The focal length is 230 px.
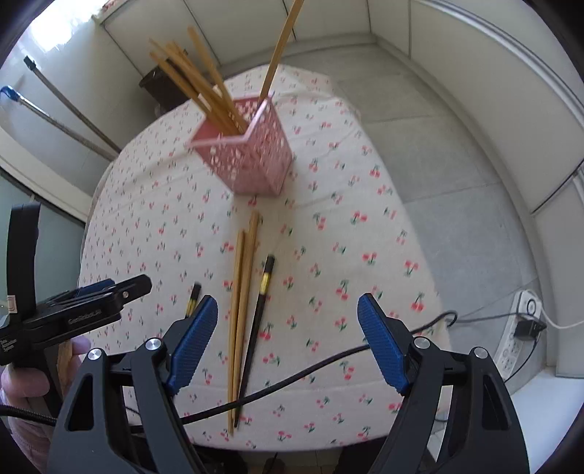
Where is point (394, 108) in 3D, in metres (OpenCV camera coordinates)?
(0.356, -0.442, 0.597)

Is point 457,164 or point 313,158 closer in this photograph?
point 313,158

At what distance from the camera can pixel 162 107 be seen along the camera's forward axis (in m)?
0.791

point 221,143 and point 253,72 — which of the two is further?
point 253,72

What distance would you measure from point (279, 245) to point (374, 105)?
2.206ft

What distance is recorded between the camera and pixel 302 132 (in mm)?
293

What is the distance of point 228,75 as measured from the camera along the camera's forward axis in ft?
3.072

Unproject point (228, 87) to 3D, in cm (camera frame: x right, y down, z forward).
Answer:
(-12.9, -33.3, 39.4)

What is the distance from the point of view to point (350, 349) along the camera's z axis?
186 millimetres

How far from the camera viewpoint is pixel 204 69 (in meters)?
0.859

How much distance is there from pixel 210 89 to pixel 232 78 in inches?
12.24

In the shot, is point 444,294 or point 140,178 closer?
point 140,178

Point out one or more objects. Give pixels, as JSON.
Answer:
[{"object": "long-handled mop", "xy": [54, 122]}, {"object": "black cable", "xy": [310, 372]}]

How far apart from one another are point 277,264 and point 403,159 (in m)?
0.502

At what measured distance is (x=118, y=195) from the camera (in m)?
0.381

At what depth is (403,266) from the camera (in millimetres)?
198

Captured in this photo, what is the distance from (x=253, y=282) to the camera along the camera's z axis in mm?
235

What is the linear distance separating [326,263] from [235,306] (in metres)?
0.103
